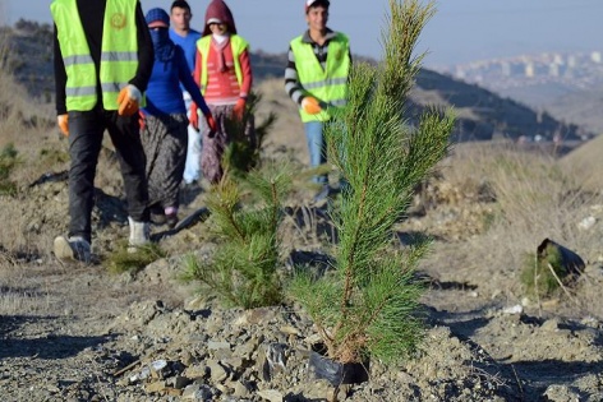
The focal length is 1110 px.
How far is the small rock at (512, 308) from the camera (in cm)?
595.7
